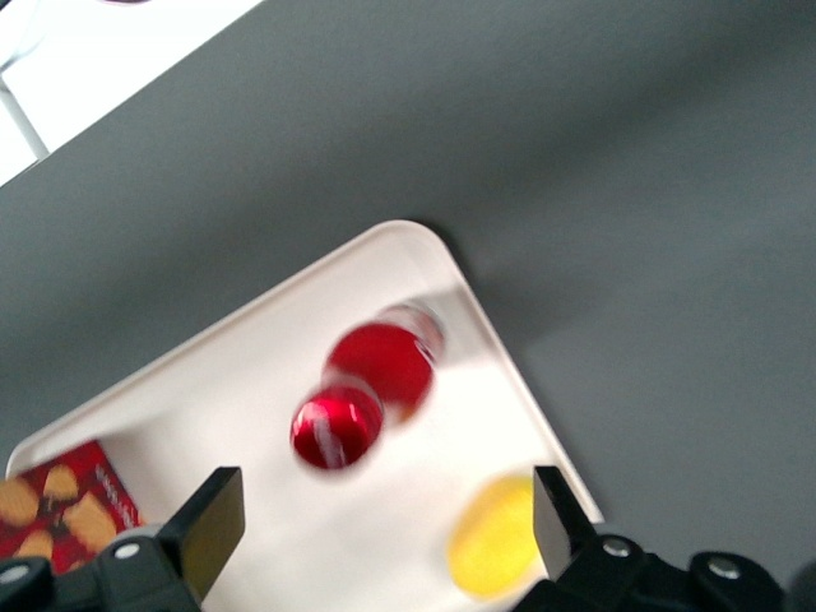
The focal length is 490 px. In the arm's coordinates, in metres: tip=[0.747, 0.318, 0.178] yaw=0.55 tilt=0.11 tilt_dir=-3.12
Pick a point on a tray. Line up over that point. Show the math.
Tray: at (352, 541)
Where the gripper would land: (409, 406)
Offset right in the picture ≈ -0.055 m
Offset up in the picture ≈ -0.127 m
Picture right, in the arm's axes = (cos(yaw), sin(yaw)) = (cos(0.55), sin(0.55)) = (0.853, 0.523)
Picture up, in the arm's axes = (-sin(yaw), cos(yaw)) = (-0.523, 0.853)
Move = offset right * picture right + offset up * picture up = -0.055 * (0.853, 0.523) + (-0.127) * (-0.523, 0.853) = (0.020, -0.137) m
Target = tip + move = (0.747, 0.318) + (0.020, -0.137) = (0.767, 0.181) m
Distance to move = sqrt(0.020^2 + (-0.137)^2) = 0.138 m
Lined up already (within 0.02 m)? 0.138 >= 0.02, so no
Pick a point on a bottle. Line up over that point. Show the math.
Bottle: at (378, 369)
Where the gripper would land: (409, 406)
Offset right in the picture ≈ -0.013 m
Offset up in the picture ≈ 0.021 m
Picture right, in the arm's axes = (cos(yaw), sin(yaw)) = (cos(0.55), sin(0.55)) = (0.853, 0.523)
Picture up, in the arm's axes = (-sin(yaw), cos(yaw)) = (-0.523, 0.853)
Move = offset right * picture right + offset up * picture up = -0.013 * (0.853, 0.523) + 0.021 * (-0.523, 0.853) = (-0.022, 0.011) m
Target = tip + move = (0.747, 0.318) + (-0.022, 0.011) = (0.725, 0.329) m
Distance to move = sqrt((-0.022)^2 + 0.011^2) = 0.025 m
Lined up already (within 0.02 m)? 0.025 >= 0.02, so no
